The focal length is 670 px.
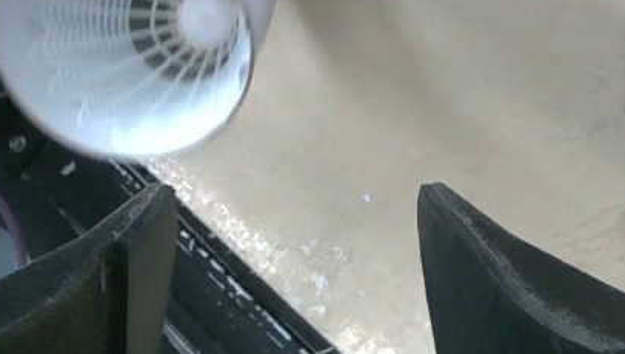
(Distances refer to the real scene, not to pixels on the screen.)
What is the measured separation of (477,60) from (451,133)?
0.05 metres

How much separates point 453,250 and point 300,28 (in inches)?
16.19

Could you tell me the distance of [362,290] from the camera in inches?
19.02

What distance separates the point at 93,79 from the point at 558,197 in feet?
1.16

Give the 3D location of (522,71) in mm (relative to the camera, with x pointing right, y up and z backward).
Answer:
(144, 73, -459)

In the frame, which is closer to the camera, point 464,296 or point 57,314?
point 57,314

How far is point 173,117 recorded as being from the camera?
174 mm

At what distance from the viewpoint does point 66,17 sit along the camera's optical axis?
0.17 meters

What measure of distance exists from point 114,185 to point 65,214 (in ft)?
0.16

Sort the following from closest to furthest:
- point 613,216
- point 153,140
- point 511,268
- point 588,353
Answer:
point 588,353 → point 511,268 → point 153,140 → point 613,216

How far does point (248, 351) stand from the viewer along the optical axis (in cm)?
50.0

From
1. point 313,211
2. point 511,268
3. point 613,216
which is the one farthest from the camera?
point 313,211

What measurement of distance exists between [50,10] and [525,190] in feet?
1.18

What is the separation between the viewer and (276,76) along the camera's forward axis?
1.670 feet

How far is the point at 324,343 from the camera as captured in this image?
48.9cm

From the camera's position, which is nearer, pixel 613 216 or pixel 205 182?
pixel 613 216

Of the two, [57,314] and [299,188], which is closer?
[57,314]

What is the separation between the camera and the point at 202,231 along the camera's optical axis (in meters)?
0.52

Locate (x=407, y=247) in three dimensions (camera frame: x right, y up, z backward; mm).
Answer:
(66, -48, -475)

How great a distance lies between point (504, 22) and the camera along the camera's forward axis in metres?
0.46

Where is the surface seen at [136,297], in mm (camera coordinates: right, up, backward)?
(-30, -20, -114)

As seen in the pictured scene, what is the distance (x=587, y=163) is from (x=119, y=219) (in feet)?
1.29

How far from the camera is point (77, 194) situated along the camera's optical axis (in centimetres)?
54.8
